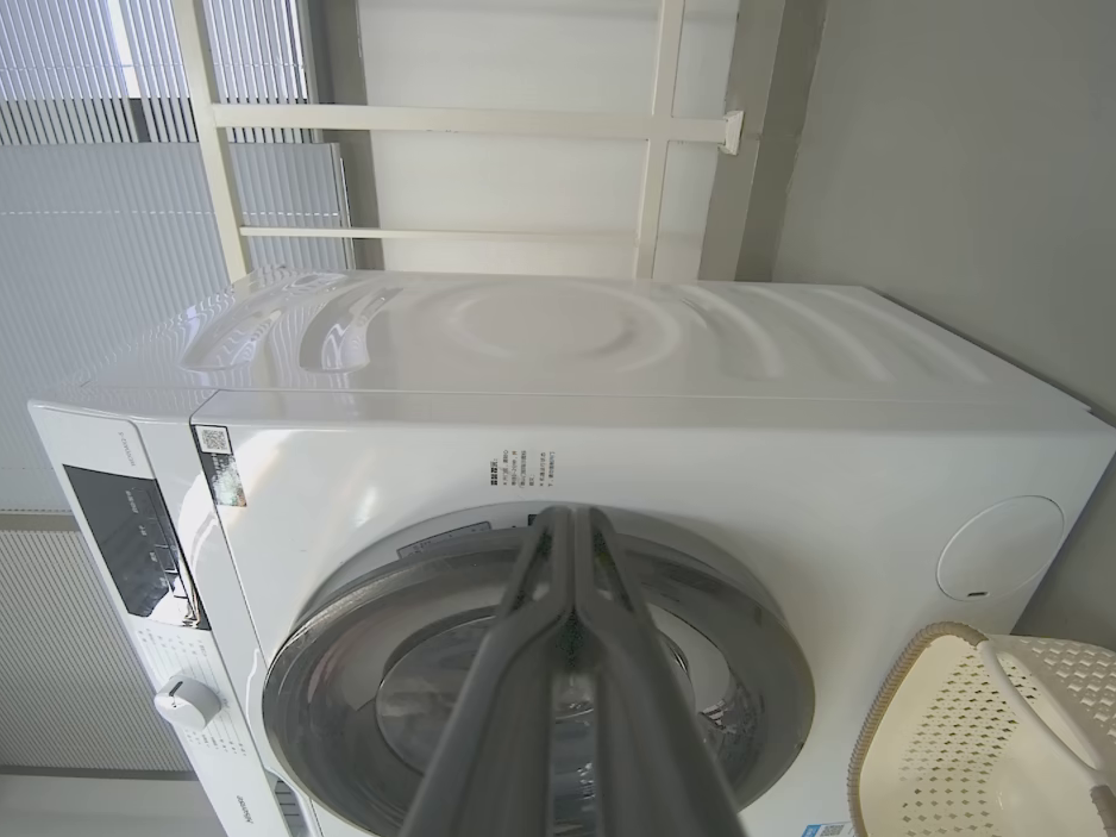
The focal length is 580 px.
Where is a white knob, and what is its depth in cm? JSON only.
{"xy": [188, 703], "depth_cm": 50.8}
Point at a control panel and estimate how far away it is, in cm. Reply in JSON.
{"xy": [133, 541], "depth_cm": 43.6}
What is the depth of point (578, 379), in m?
0.436
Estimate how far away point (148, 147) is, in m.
1.052
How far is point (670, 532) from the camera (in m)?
0.394
